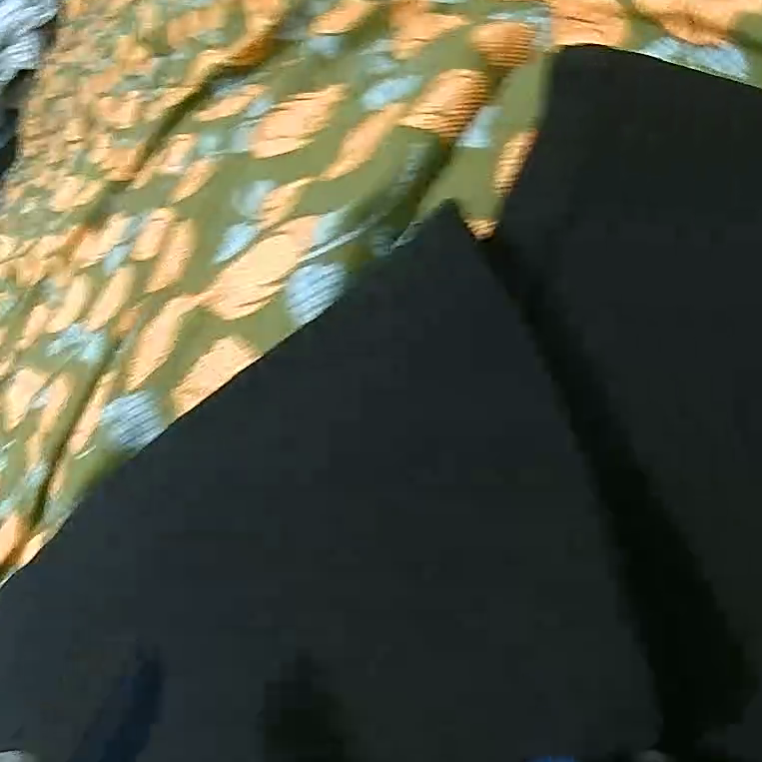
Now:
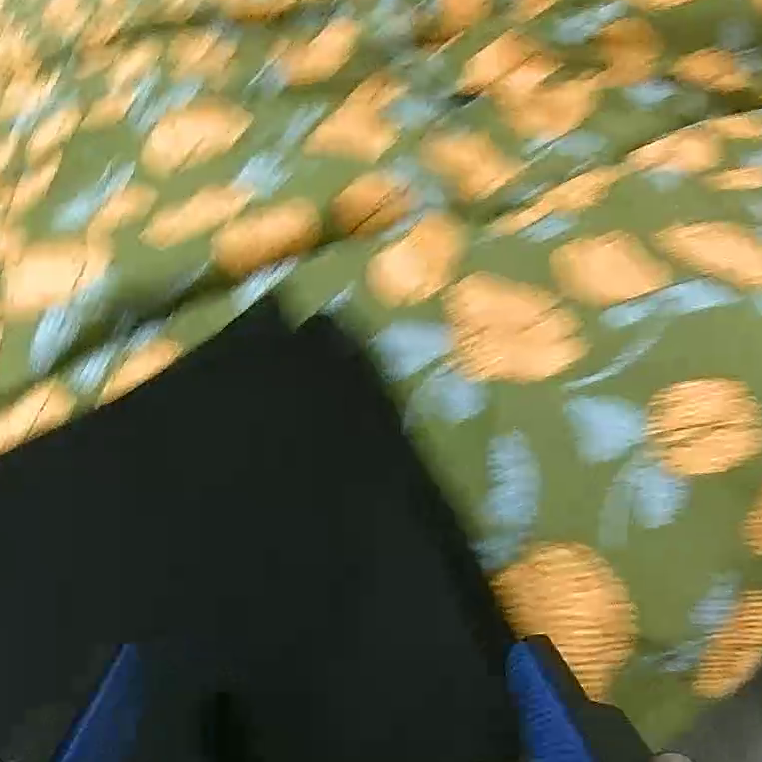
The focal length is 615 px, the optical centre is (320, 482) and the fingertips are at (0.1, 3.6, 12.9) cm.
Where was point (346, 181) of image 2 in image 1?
[466, 42]
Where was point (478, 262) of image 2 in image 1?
out of view
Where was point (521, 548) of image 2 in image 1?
out of view
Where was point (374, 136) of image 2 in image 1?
[447, 21]
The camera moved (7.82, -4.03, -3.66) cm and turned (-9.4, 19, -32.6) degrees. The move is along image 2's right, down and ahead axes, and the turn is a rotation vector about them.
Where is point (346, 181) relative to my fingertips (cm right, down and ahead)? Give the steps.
Match in image 1: (466, 42)
Lens distortion: too large to triangulate
Depth by eye: about 21.8 cm
Right of the camera: about 1.0 cm
Down from the camera: about -11.7 cm
Offset = (right, down, depth) - fingertips = (1.0, -11.7, 21.8) - (0.1, 3.6, 12.9) = (0.9, -15.3, 8.9) cm
Is that point where the fingertips would close? no
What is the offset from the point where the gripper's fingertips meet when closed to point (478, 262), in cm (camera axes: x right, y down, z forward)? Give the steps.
Match in image 1: out of view, so can't triangulate
Depth by eye: about 18.6 cm
Right of the camera: about 5.1 cm
Down from the camera: about -7.1 cm
Offset = (right, down, depth) - fingertips = (5.1, -7.1, 18.6) - (0.1, 3.6, 12.9) = (5.0, -10.7, 5.7) cm
Is that point where the fingertips would close? no
